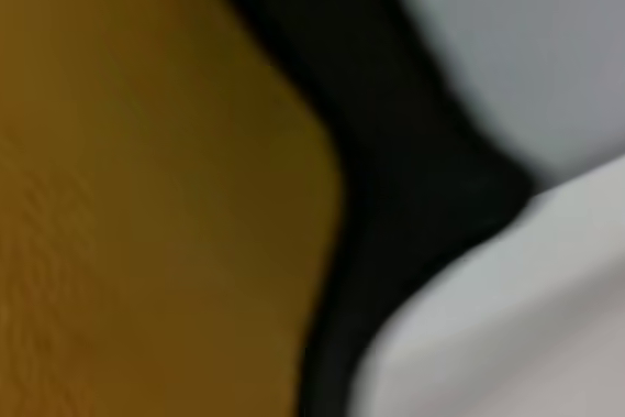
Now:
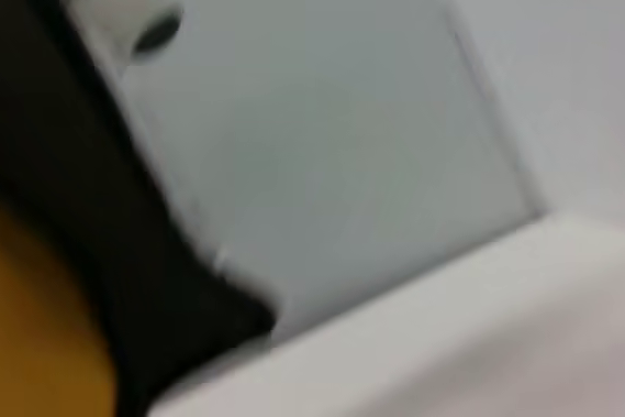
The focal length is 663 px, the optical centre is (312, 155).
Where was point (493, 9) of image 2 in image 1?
out of view
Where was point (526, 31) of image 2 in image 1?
out of view
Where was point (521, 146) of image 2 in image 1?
out of view
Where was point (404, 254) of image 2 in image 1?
[592, 121]
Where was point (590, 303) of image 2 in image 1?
out of view
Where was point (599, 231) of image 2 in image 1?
out of view
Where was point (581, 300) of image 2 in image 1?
out of view
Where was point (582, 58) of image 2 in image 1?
out of view
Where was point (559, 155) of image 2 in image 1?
out of view
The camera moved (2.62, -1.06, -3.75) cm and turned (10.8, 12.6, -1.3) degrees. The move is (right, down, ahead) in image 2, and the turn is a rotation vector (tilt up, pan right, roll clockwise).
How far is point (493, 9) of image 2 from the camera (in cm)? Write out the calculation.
In image 1: out of view, so can't triangulate
Estimated depth ≈ 74.9 cm
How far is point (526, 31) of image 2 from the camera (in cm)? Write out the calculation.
In image 1: out of view, so can't triangulate
Estimated depth ≈ 72.3 cm
